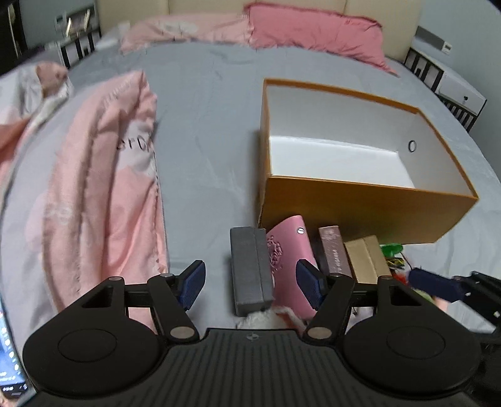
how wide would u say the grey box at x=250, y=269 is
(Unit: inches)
That'd be about 1.4 inches.
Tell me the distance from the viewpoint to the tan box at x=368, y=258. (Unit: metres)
0.222 metres from the camera.
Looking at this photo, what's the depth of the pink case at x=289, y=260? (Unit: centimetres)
21.5 centimetres from the camera.
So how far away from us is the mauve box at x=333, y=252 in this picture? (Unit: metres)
Maybe 0.228 metres.
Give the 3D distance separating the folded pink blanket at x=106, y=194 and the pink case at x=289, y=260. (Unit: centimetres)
It's about 20.6 centimetres.
